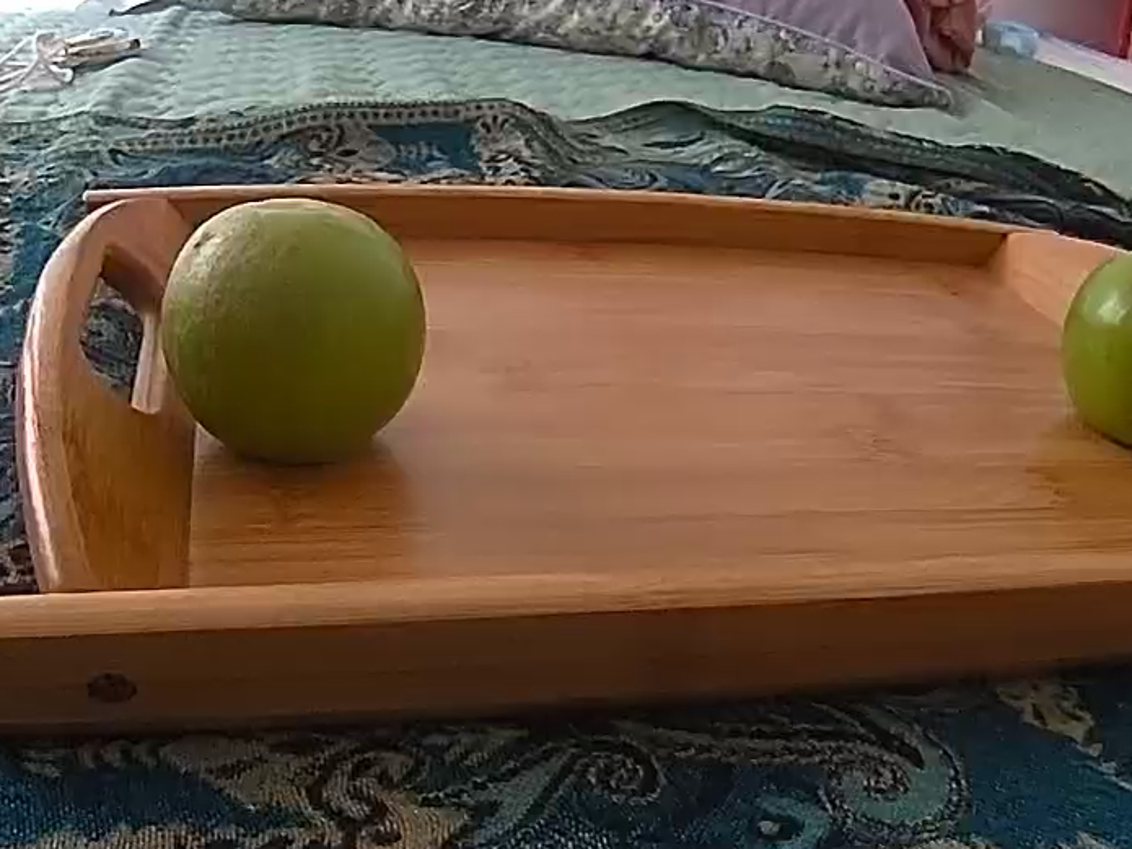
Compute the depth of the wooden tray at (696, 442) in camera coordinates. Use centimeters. 29.3 centimeters
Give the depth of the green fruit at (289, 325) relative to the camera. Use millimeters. 245 millimeters
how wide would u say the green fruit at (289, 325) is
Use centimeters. 5.7 centimeters
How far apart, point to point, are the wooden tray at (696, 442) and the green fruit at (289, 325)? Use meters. 0.106 meters
